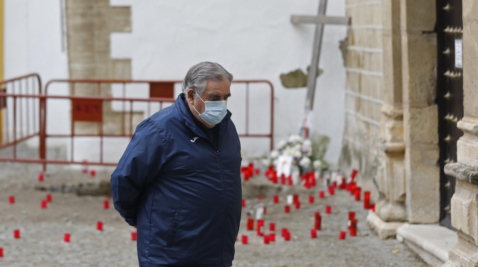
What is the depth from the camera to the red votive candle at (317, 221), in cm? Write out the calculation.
Edge pixels: (318, 213), (317, 229)
Real size across the line of sight: about 14.1 cm
Size in pixels = sqrt((318 - 317)^2 + (229 - 213)^2) = 16 px
Focal length: about 1490 px
Distance = focal length * real size / size in pixels = 1490 * 14.1 / 16 = 1313.1 cm
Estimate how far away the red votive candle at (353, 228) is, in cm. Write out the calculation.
Edge pixels: (353, 218), (352, 236)
Real size across the line of sight: about 14.5 cm
Size in pixels = sqrt((353 - 352)^2 + (236 - 218)^2) = 18 px
Distance = focal length * real size / size in pixels = 1490 * 14.5 / 18 = 1200.3 cm
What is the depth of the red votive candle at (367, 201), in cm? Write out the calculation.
Edge pixels: (367, 190), (366, 209)
Real size across the line of sight: about 17.8 cm
Size in pixels = sqrt((367 - 366)^2 + (209 - 190)^2) = 19 px
Distance = focal length * real size / size in pixels = 1490 * 17.8 / 19 = 1395.9 cm
